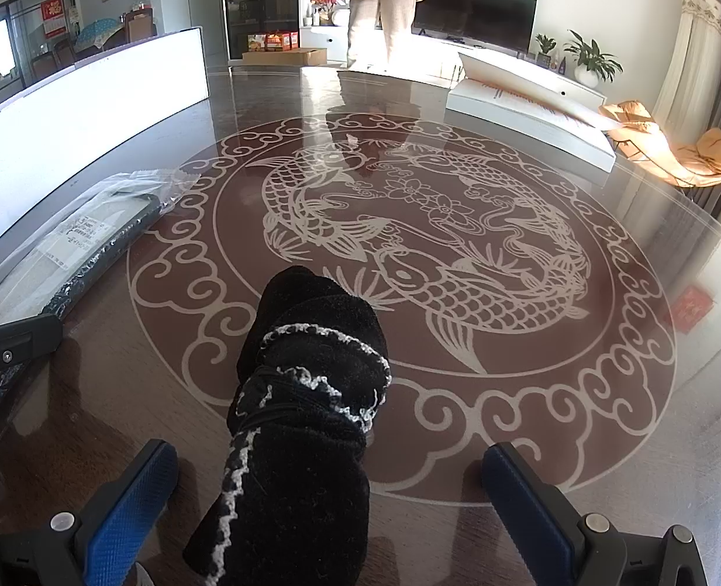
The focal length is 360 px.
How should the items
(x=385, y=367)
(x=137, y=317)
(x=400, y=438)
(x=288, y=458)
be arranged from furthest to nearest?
(x=137, y=317)
(x=400, y=438)
(x=385, y=367)
(x=288, y=458)

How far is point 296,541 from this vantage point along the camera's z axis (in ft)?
0.19

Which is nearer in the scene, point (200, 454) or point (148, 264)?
point (200, 454)

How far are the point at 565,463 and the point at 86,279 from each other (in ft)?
0.78

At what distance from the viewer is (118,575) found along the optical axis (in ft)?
0.16

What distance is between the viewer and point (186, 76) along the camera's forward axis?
1.106 ft

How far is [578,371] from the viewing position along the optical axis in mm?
143

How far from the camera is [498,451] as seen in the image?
0.330 feet

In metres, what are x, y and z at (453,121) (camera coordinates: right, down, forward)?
(0.101, -0.185, 0.347)

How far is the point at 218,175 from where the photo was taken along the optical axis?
233mm

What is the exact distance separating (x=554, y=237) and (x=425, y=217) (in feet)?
0.30

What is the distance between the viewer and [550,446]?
0.12 meters

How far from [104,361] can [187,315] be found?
44 millimetres

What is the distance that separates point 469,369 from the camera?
0.14 meters

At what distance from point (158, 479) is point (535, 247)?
0.727 ft

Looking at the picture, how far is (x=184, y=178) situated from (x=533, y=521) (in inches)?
10.87

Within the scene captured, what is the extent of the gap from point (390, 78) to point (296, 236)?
0.41m

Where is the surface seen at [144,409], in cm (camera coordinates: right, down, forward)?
(-8.2, 4.3, 11.4)

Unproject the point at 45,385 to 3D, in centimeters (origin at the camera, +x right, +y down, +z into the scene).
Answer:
(-14.2, 3.7, 11.3)

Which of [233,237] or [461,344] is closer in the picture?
[461,344]

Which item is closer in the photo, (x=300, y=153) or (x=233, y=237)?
(x=233, y=237)

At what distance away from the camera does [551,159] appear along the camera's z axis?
1.042 ft

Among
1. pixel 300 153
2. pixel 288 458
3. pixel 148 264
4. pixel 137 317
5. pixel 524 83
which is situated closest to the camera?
pixel 288 458
